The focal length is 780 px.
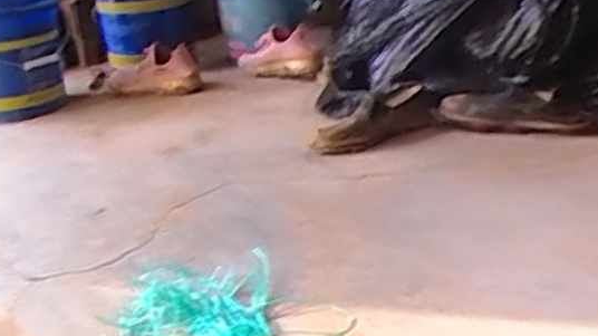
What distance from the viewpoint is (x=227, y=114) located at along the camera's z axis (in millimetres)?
1511

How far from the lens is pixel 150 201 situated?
3.879 ft

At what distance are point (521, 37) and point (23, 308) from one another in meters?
0.904

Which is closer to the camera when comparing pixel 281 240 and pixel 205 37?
pixel 281 240

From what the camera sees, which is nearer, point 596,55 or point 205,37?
point 596,55

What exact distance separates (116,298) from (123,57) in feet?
3.417

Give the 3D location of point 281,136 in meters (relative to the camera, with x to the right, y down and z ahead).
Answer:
(-0.030, -0.055, 1.378)

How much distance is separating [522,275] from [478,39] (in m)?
0.587

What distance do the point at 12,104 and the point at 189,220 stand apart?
0.733 m

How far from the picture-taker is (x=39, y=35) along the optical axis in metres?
1.704

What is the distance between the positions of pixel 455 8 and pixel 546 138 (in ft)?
0.965

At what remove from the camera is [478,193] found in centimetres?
110.5

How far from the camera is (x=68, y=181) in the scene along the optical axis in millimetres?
1300

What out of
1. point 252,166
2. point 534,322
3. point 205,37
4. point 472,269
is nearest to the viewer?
point 534,322

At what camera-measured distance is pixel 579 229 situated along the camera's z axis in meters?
0.979

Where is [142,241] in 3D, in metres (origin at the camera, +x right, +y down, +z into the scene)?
(-0.213, 0.100, 1.062)

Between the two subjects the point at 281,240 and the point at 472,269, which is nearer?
the point at 472,269

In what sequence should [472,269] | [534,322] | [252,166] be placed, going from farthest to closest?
[252,166] → [472,269] → [534,322]

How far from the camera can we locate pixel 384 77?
1.437m

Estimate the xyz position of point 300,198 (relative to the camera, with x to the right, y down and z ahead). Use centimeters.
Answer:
(0.2, 4.5, 117.5)

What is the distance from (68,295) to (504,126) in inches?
28.80

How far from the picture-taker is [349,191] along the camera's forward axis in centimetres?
116.8

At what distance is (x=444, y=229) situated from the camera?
3.388 ft
